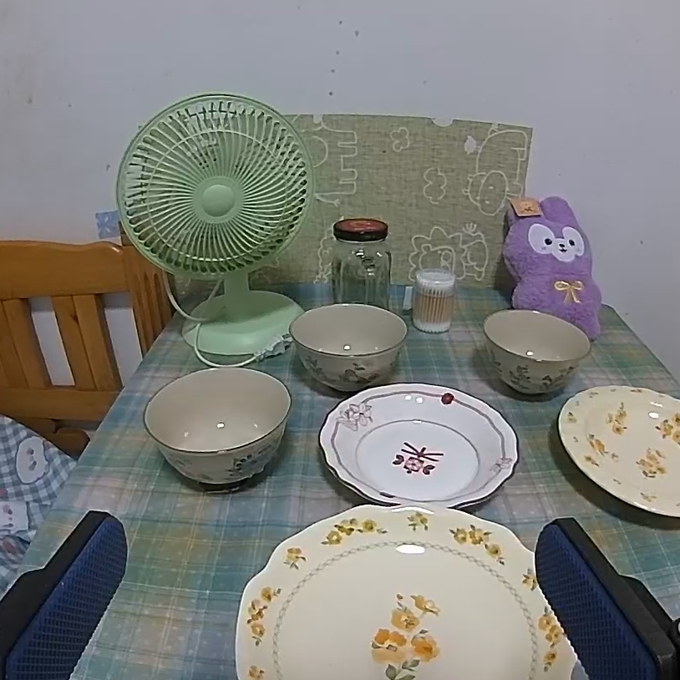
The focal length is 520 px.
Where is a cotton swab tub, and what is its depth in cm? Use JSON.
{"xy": [433, 301], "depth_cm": 67.5}
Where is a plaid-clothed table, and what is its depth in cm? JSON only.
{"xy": [191, 556], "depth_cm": 37.2}
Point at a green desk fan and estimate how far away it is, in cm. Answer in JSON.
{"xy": [218, 205], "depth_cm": 50.5}
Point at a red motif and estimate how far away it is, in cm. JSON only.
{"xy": [415, 461], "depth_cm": 46.0}
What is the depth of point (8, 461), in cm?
80.3
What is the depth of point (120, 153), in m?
0.701
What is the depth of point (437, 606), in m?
0.324
